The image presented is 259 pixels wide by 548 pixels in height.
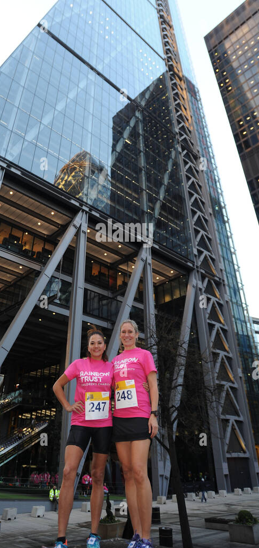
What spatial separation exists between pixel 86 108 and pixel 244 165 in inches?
1490

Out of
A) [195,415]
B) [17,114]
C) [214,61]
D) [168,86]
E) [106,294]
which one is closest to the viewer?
[195,415]

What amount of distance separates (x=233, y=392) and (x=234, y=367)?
8.49 ft

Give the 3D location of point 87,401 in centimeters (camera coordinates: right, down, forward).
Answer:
(-50, 152, 440)

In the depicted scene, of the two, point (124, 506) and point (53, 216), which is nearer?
point (124, 506)

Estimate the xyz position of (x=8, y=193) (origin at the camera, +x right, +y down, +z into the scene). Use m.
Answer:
(-8.92, -5.96, 26.51)

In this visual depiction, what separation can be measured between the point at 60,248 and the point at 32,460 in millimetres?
25030

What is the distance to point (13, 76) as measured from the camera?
26740 mm

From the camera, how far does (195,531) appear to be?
43.3 ft

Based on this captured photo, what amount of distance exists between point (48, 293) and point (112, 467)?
2157 centimetres

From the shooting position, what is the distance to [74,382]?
877 inches

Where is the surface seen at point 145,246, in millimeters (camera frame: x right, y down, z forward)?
(1418, -2512, 33259)

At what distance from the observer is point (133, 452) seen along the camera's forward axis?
13.5 feet

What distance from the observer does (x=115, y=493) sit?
3073 centimetres

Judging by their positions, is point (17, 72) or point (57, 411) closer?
point (17, 72)

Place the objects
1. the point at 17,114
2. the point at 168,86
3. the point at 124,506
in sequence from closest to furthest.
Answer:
the point at 124,506 < the point at 17,114 < the point at 168,86

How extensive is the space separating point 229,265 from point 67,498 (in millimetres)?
48952

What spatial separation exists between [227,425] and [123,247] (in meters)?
19.7

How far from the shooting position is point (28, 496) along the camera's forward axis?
23.1 meters

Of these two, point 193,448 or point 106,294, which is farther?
point 106,294

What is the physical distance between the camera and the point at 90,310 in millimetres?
30869

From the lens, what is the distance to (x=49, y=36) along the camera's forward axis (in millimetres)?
32221

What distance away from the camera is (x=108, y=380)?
4.47 metres
